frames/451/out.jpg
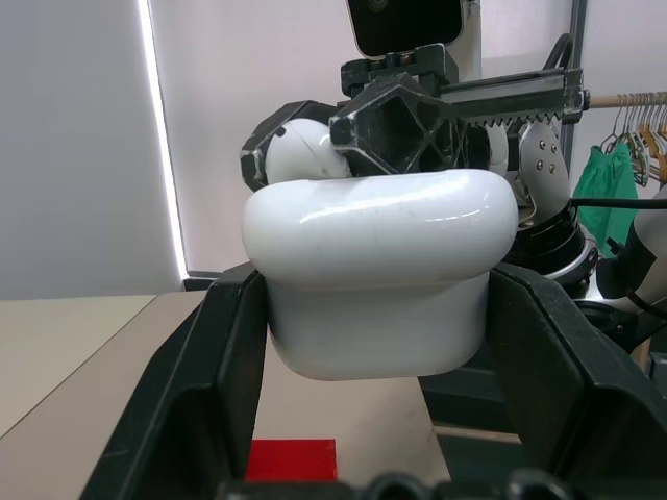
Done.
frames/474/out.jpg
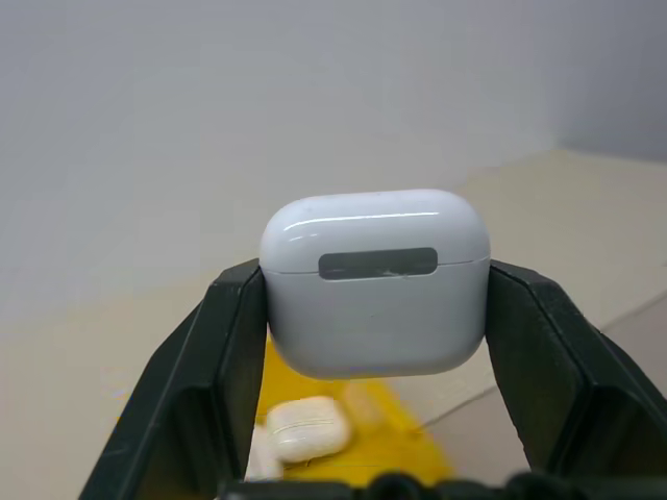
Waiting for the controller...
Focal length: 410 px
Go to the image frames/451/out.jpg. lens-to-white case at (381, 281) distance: 0.076 m
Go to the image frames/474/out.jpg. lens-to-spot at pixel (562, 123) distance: 0.812 m
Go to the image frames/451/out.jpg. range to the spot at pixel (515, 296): 0.079 m
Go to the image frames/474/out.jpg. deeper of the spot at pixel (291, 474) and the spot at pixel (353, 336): the spot at pixel (291, 474)
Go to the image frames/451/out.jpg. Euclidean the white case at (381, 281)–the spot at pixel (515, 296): 0.027 m
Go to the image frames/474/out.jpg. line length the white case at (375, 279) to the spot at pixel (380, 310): 0.007 m
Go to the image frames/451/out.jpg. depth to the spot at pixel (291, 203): 0.075 m
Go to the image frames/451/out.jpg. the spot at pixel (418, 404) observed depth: 0.381 m
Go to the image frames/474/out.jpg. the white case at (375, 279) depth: 0.087 m
